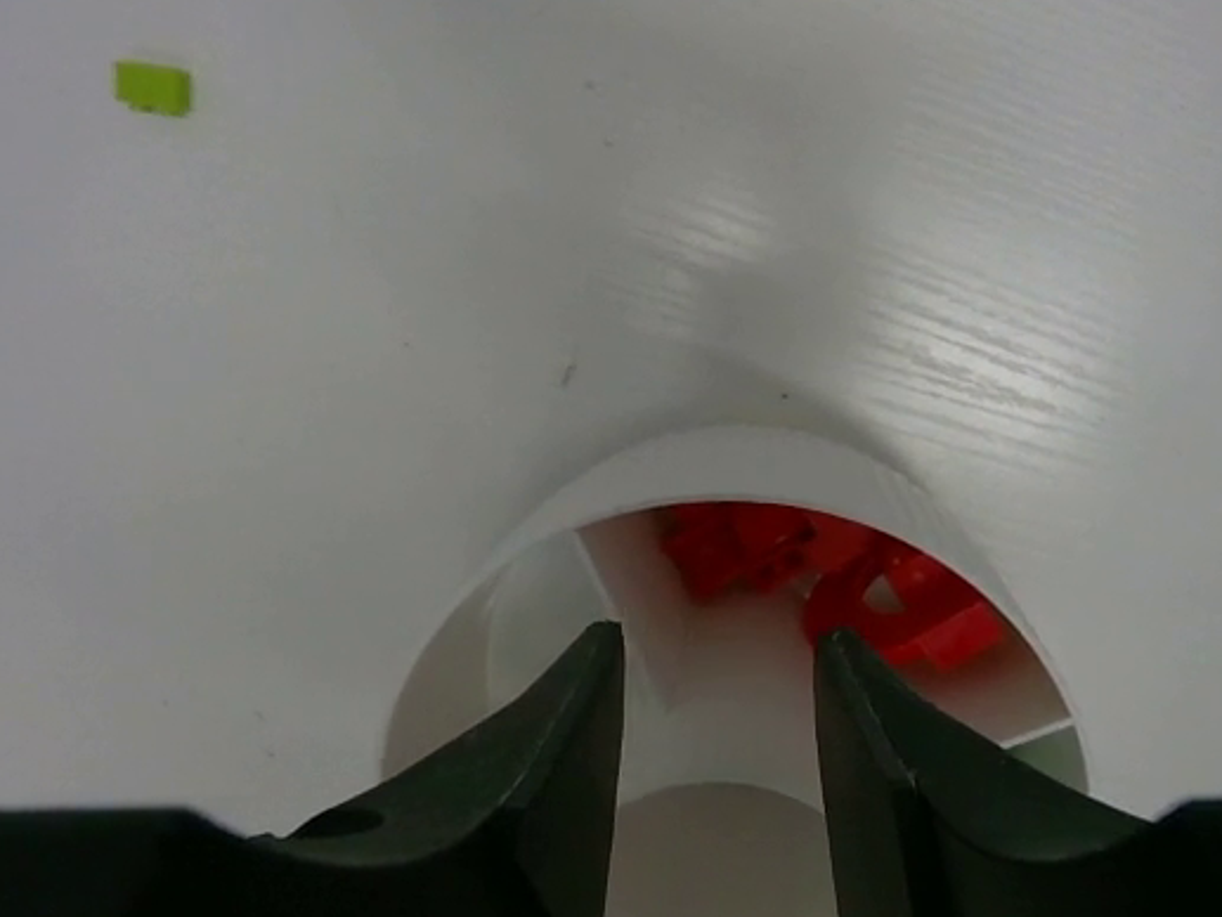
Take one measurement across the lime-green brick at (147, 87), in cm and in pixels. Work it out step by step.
True size ≈ 1.9 cm
Endpoints: (114, 83), (189, 93)
Size in the image = sqrt((189 - 114)^2 + (93 - 83)^2) = 76 px
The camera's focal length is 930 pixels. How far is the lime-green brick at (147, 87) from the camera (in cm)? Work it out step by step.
Depth = focal length * true size / size in the image = 930 * 1.9 / 76 = 23.2 cm
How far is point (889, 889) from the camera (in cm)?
8.1
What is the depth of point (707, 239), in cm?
24.6
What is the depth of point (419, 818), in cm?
7.3
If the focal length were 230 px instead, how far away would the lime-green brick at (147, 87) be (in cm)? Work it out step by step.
Depth = focal length * true size / size in the image = 230 * 1.9 / 76 = 5.8 cm
